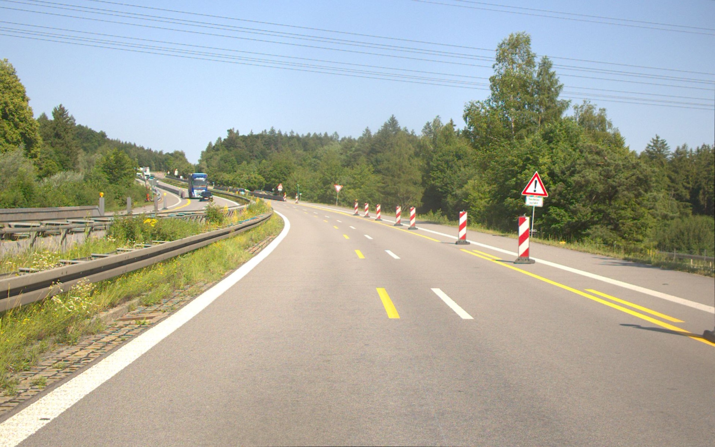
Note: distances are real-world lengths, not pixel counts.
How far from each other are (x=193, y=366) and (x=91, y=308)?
413 cm

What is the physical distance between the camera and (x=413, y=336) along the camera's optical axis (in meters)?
14.2

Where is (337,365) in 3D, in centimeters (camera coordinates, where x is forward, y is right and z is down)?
(1167, -16, 133)

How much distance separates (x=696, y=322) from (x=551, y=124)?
5626 centimetres

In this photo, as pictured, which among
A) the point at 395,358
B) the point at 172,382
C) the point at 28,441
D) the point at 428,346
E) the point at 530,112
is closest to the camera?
the point at 28,441

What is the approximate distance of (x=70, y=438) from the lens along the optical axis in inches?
314

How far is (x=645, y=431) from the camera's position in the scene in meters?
8.38

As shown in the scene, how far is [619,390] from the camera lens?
33.3 ft

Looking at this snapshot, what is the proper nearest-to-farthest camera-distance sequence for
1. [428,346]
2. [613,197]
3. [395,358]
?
[395,358]
[428,346]
[613,197]

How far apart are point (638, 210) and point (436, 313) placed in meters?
38.0

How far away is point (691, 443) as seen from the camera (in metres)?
8.02

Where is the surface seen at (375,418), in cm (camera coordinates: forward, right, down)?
(883, 14, 137)

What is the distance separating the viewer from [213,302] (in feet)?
60.7

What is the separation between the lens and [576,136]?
227 feet

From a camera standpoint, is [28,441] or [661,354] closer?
[28,441]

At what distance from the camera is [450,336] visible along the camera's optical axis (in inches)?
554

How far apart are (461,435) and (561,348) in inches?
208

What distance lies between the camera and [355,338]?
1391cm

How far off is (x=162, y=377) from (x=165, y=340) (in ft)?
9.28

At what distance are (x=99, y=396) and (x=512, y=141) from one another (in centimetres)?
7075

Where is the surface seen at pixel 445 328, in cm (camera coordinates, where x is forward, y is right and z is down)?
(1500, 107, 128)

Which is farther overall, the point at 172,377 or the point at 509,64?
the point at 509,64
